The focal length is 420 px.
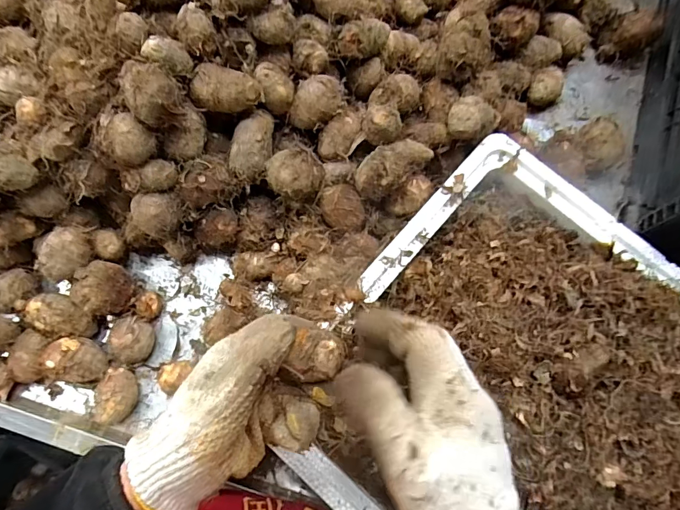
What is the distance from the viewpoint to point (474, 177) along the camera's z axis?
44.6 cm

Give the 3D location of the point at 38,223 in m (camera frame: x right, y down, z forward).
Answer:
(-0.303, -0.032, 0.401)

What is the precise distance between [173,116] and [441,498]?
1.093 ft

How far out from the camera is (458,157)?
17.81 inches

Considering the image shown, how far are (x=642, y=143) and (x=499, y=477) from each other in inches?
17.80

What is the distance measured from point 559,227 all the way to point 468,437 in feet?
0.993

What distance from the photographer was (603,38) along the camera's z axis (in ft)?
1.776

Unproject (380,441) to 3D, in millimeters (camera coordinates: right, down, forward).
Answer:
(21, 100, 230)

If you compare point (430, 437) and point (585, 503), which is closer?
point (430, 437)

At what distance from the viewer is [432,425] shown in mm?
238

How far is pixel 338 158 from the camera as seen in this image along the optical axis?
42.9cm

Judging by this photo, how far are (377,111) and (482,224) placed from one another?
157 millimetres

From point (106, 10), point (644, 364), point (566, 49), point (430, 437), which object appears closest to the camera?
point (430, 437)

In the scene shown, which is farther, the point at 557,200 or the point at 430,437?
the point at 557,200

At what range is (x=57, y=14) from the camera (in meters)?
0.376

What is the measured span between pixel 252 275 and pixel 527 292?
0.263 m

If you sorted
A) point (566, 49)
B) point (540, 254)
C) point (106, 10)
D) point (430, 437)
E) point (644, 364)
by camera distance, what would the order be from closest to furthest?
point (430, 437)
point (106, 10)
point (644, 364)
point (540, 254)
point (566, 49)

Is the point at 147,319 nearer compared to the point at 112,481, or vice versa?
the point at 112,481

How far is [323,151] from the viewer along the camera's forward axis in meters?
0.429

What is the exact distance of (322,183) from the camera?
412 millimetres

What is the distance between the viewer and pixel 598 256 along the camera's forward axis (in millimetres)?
442

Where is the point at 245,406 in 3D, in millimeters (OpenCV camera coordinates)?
(-56, 89, 244)

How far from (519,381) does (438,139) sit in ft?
0.786
